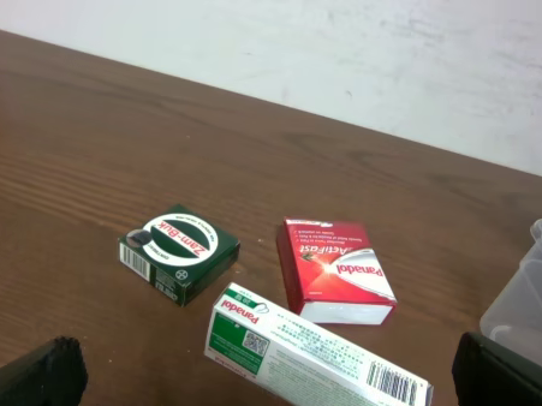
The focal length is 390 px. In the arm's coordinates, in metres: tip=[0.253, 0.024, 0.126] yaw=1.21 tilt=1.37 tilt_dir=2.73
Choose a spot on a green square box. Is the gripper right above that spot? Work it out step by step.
Green square box: pixel (178, 251)
Where the gripper would land: below the picture
Gap right in the picture ≈ -0.033 m
Gap up in the picture ≈ 0.150 m
Picture right, in the arm's axes = (cos(yaw), sin(yaw)) = (cos(1.21), sin(1.21)) = (0.353, 0.936)
Picture up, in the arm's axes = (-sin(yaw), cos(yaw)) = (-0.936, 0.353)
Move = gap right * picture right + gap up * picture up = -0.033 * (0.353, 0.936) + 0.150 * (-0.936, 0.353) = (-0.152, 0.022) m
New position = tip + move = (0.253, 0.024) + (-0.152, 0.022) = (0.101, 0.046) m
Length of the move = sqrt((-0.152)^2 + 0.022^2) = 0.154 m
Lined up (within 0.02 m)? 0.154 >= 0.02, so no
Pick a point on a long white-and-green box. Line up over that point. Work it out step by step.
Long white-and-green box: pixel (346, 386)
Where the gripper would land: below the picture
Gap right in the picture ≈ 0.068 m
Gap up in the picture ≈ 0.050 m
Picture right, in the arm's axes = (cos(yaw), sin(yaw)) = (cos(1.21), sin(1.21)) = (0.353, 0.936)
Picture up, in the arm's axes = (-sin(yaw), cos(yaw)) = (-0.936, 0.353)
Move = gap right * picture right + gap up * picture up = 0.068 * (0.353, 0.936) + 0.050 * (-0.936, 0.353) = (-0.023, 0.081) m
New position = tip + move = (0.253, 0.024) + (-0.023, 0.081) = (0.230, 0.105) m
Length of the move = sqrt((-0.023)^2 + 0.081^2) = 0.084 m
Lined up to begin with (within 0.02 m)? 0.084 >= 0.02, so no
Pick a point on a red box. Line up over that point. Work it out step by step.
Red box: pixel (338, 287)
Where the gripper would land: below the picture
Gap right in the picture ≈ 0.082 m
Gap up in the picture ≈ 0.134 m
Picture right, in the arm's axes = (cos(yaw), sin(yaw)) = (cos(1.21), sin(1.21)) = (0.353, 0.936)
Picture up, in the arm's axes = (-sin(yaw), cos(yaw)) = (-0.936, 0.353)
Move = gap right * picture right + gap up * picture up = 0.082 * (0.353, 0.936) + 0.134 * (-0.936, 0.353) = (-0.096, 0.124) m
New position = tip + move = (0.253, 0.024) + (-0.096, 0.124) = (0.157, 0.148) m
Length of the move = sqrt((-0.096)^2 + 0.124^2) = 0.157 m
Lined up to begin with (within 0.02 m)? 0.157 >= 0.02, so no
